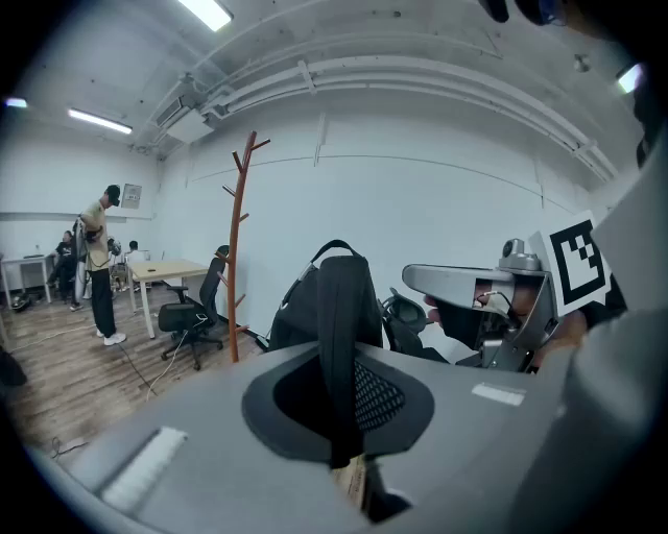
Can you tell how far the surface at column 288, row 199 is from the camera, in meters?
1.55 m
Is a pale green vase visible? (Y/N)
N
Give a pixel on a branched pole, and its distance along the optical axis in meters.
column 234, row 240, 0.58 m
